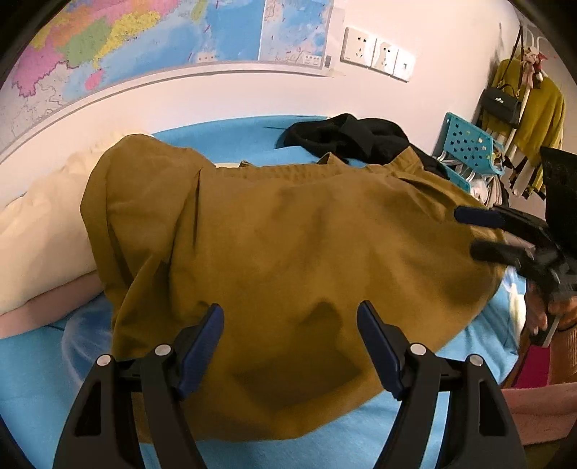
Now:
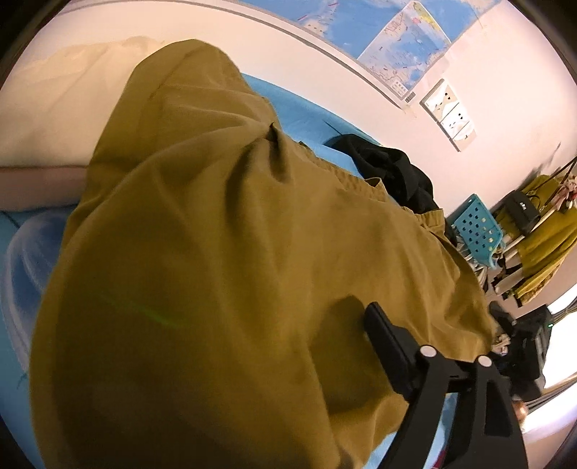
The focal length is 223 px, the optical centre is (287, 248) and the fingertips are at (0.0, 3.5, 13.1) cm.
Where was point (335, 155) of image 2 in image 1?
[283, 153]
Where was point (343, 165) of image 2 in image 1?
[290, 159]
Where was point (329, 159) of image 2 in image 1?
[274, 162]
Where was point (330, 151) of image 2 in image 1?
[277, 153]
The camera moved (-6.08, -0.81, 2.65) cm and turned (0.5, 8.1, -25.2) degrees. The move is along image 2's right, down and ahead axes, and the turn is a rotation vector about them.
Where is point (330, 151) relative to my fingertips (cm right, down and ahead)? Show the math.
Match in image 1: (277, 153)
Lens distortion: small
With the camera's turn undone = (277, 153) rotated by (-0.5, -8.1, 25.2) degrees = (287, 153)
Disparity in x = 287 - 330 = -43 px
Pixels from centre = 287 - 287 = 0 px
Depth = (focal length * move right - pixels from centre * move ahead) / disparity = (223 * (-6.08) - 0 * 2.65) / (-43) = (-1355.84 - 0) / (-43) = -1355.84 / (-43) = 31.5 cm
Right of the camera ~ 6.6 cm
Down from the camera ~ -14.9 cm
From the fingertips = (right, down, depth) - fingertips = (6.6, -14.9, 31.5) - (0.0, 3.5, 13.1) = (6.6, -18.4, 18.4) cm
Between the fingers? no
